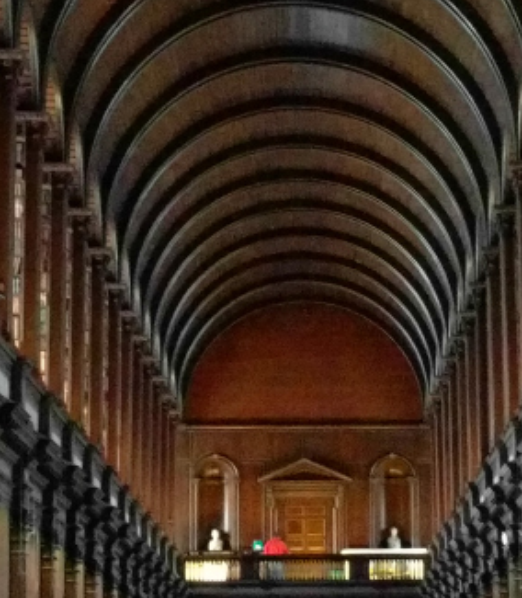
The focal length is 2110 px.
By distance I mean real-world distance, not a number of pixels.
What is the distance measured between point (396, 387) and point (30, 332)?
91.9ft

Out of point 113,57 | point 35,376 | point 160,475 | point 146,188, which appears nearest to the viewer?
point 35,376

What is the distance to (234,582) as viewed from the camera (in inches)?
2037

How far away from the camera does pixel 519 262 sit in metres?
31.6

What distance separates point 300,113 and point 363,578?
14.9m

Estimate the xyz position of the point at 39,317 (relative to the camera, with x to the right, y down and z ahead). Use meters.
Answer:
(-2.99, 0.25, 28.58)

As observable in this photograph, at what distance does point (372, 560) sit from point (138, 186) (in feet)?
50.4

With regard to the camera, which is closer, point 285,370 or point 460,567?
point 460,567

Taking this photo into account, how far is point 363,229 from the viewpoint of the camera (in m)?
48.4

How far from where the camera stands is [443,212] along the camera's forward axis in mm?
41420

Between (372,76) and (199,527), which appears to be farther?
(199,527)

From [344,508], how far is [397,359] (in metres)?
4.20

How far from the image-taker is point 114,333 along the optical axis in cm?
3982

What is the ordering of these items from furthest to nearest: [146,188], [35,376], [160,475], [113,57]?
1. [160,475]
2. [146,188]
3. [113,57]
4. [35,376]

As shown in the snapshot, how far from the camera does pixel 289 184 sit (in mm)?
45972

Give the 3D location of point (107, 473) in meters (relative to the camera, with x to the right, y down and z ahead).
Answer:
(-2.56, 2.91, 35.25)

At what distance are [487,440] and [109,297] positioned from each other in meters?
7.55

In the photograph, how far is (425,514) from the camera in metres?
54.3

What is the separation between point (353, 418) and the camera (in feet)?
180

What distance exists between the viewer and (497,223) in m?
34.0

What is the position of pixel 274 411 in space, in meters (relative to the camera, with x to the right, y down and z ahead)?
(0.36, 2.90, 54.69)

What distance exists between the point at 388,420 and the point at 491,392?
19.1m

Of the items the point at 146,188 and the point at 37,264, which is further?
the point at 146,188
